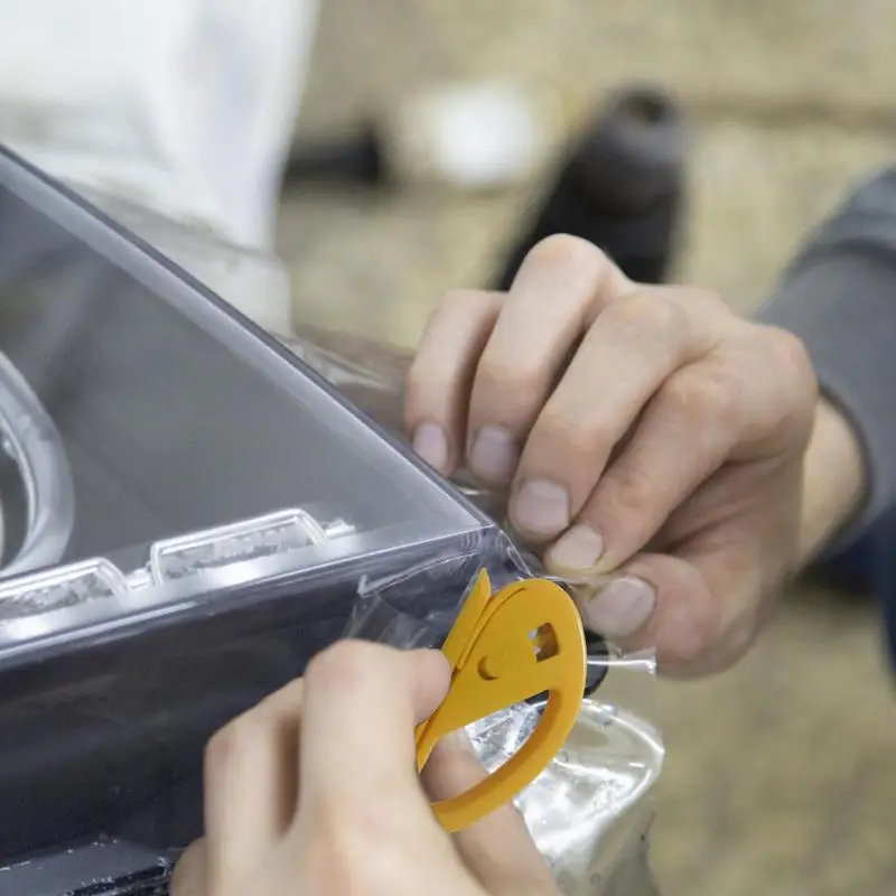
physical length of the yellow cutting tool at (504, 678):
70 millimeters
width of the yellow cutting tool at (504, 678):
38 millimeters
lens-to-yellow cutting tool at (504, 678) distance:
464 millimeters
